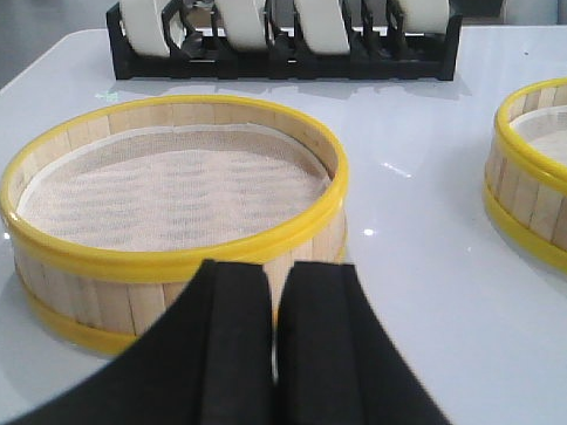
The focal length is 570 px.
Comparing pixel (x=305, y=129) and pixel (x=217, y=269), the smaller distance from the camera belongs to pixel (x=217, y=269).
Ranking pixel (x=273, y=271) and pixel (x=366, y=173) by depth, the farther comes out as pixel (x=366, y=173).
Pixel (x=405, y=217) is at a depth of 0.43 m.
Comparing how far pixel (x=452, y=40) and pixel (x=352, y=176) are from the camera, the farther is pixel (x=452, y=40).
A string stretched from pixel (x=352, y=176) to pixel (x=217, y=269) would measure 0.39 m.
